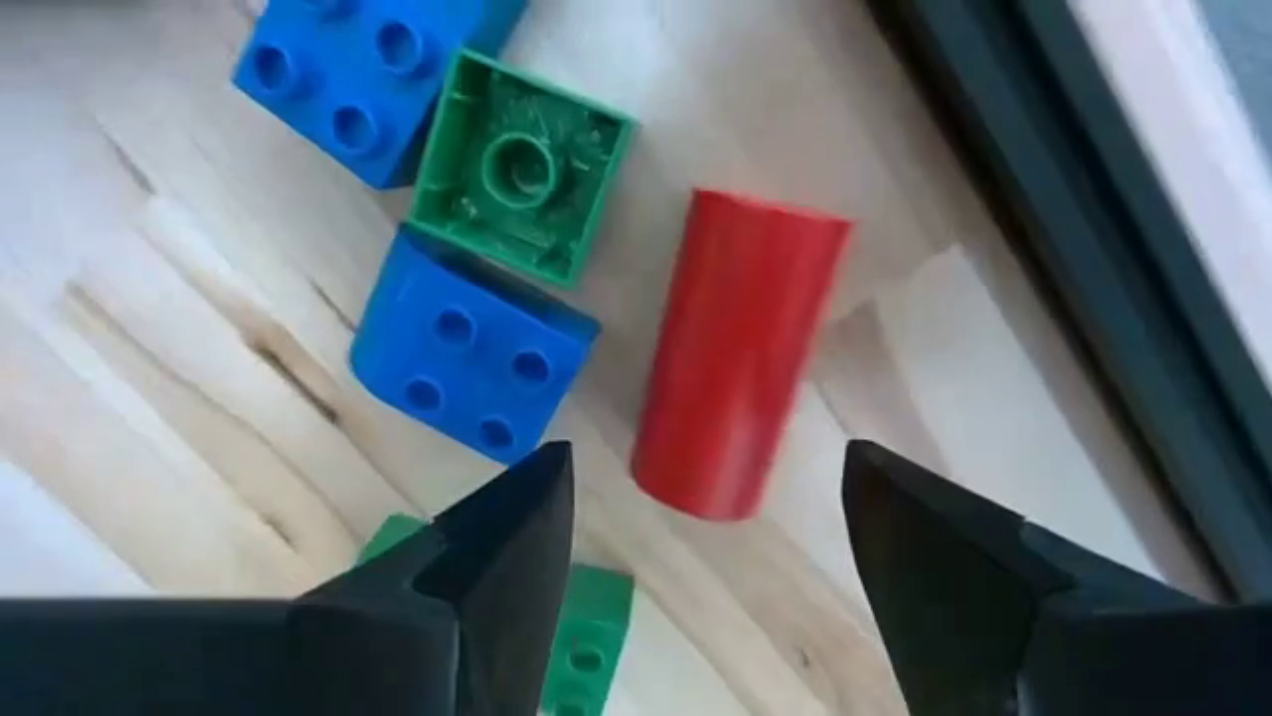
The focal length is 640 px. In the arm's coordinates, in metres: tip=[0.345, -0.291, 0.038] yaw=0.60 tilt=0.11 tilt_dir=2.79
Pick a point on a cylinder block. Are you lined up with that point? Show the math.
Cylinder block: pixel (736, 349)
Going straight down, the gripper lands at: (706, 444)
Error right in the image ≈ 0.004 m
Error up in the image ≈ 0.019 m
Image right, in the arm's axes = (cos(yaw), sin(yaw)) = (cos(0.60), sin(0.60)) = (0.825, 0.565)
Image up, in the arm's axes = (-sin(yaw), cos(yaw)) = (-0.565, 0.825)
Move = error right × image right + error up × image up = 0.004 × (0.825, 0.565) + 0.019 × (-0.565, 0.825) = (-0.007, 0.018) m
Goal = tip + move = (0.345, -0.291) + (-0.007, 0.018) = (0.338, -0.273) m
Distance to move = √((-0.007)² + 0.018²) = 0.019 m
Lined up (within 0.02 m)? 0.019 < 0.02, so yes
